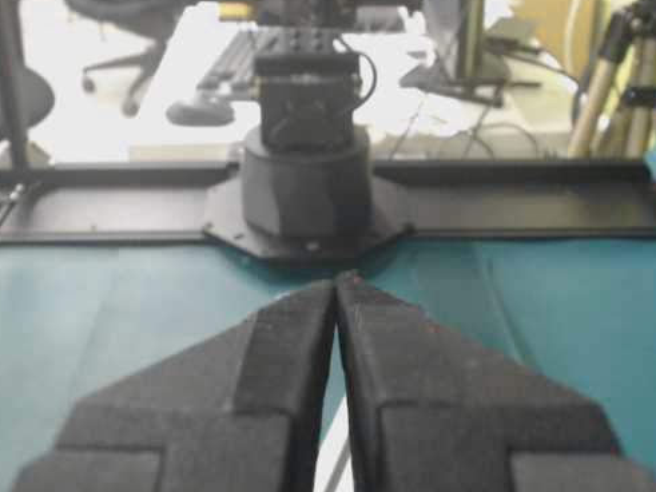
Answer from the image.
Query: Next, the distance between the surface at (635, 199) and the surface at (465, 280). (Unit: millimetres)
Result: 281
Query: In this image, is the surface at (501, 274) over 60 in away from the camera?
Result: No
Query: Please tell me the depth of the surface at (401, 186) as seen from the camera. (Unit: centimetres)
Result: 94.5
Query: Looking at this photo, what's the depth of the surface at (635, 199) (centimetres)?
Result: 93.6
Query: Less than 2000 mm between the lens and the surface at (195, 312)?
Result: Yes
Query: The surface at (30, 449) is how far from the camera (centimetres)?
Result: 54.2
